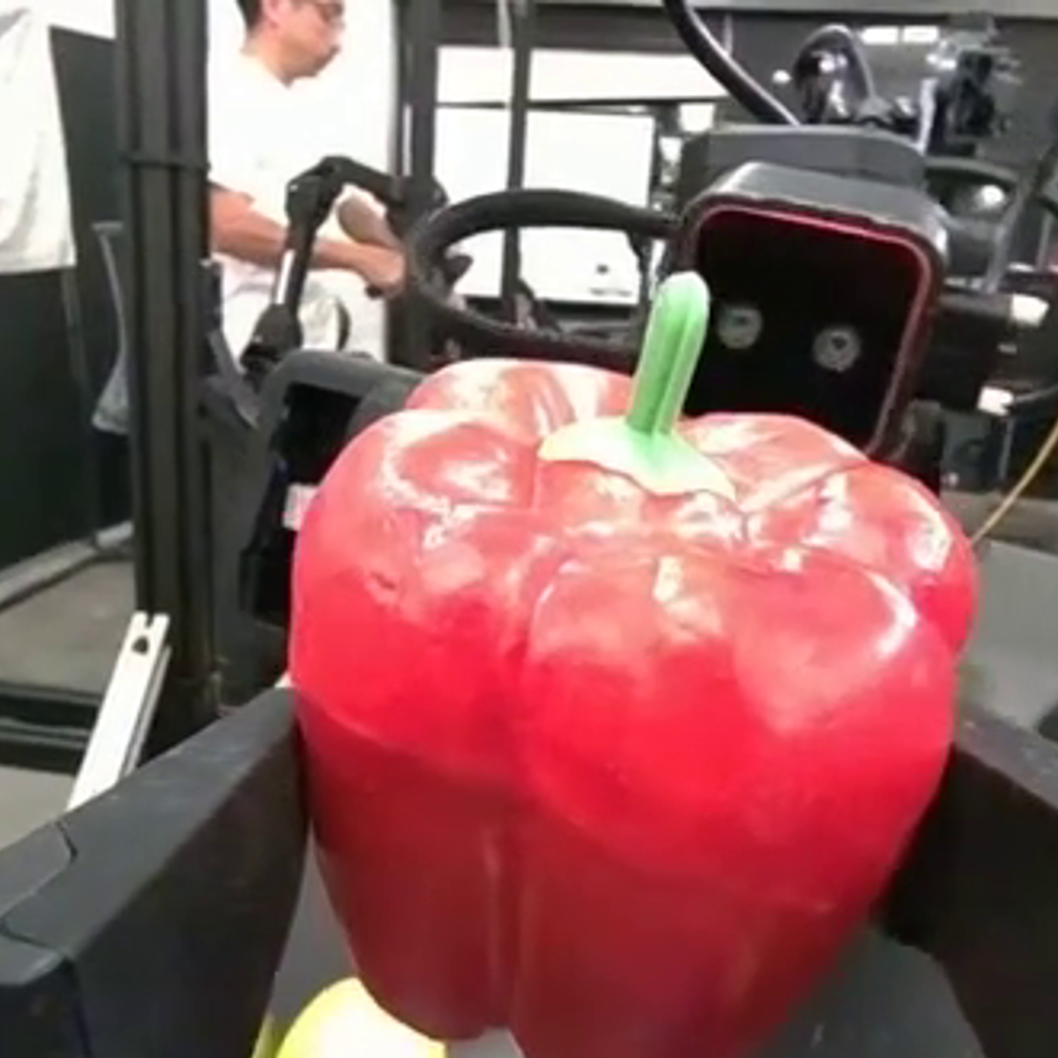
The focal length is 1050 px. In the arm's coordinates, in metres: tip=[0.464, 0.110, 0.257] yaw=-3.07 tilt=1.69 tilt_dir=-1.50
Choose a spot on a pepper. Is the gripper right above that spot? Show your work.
Pepper: at (624, 704)
Where the gripper would land: (627, 742)
Gap right in the image ≈ -0.005 m
Gap up in the image ≈ -0.027 m, after correcting for the viewing angle (in raw pixels, the point is above the landing spot)
Image right, in the arm's axes = (cos(yaw), sin(yaw)) = (cos(-3.07), sin(-3.07)) = (-0.997, -0.072)
Image up, in the arm's axes = (-sin(yaw), cos(yaw)) = (0.072, -0.997)
Move = gap right × image right + gap up × image up = -0.005 × (-0.997, -0.072) + (-0.027) × (0.072, -0.997) = (0.003, 0.027) m
Target = tip + move = (0.464, 0.110) + (0.003, 0.027) = (0.467, 0.137) m
Distance to move = √(0.003² + 0.027²) = 0.027 m
Lined up (within 0.02 m)? 0.027 ≥ 0.02, so no
